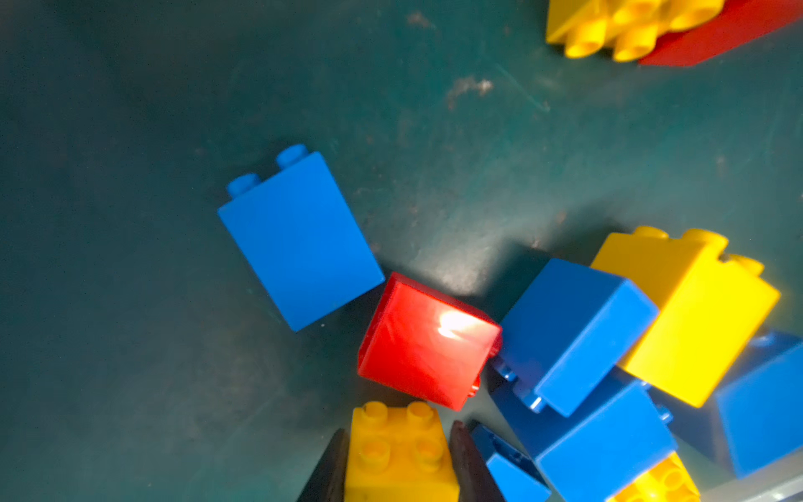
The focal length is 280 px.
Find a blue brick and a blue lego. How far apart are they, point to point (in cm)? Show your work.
Blue brick: at (592, 450), depth ≈ 8.7 cm
Blue lego: at (288, 220), depth ≈ 7.9 cm
Offset across the image ≈ 11.2 cm
Depth offset = 8.7 - 7.9 = 0.8 cm
Total distance = √(offset across the image² + depth offset²) = √(11.2² + 0.8²) = 11.2 cm
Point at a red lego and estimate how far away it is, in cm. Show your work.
Position in the image: (430, 340)
Edge pixels: (410, 394), (451, 298)
Size in the image = √((451 - 410)² + (394 - 298)²) = 104 px
Physical size ≈ 3.1 cm
Distance from the camera = focal length × physical size / size in the image = 280 × 3.1 / 104 = 8.3 cm
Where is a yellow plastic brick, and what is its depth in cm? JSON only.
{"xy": [715, 300], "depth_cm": 7.9}
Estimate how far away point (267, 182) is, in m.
0.08
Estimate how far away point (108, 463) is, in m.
0.11
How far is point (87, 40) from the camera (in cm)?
7.7
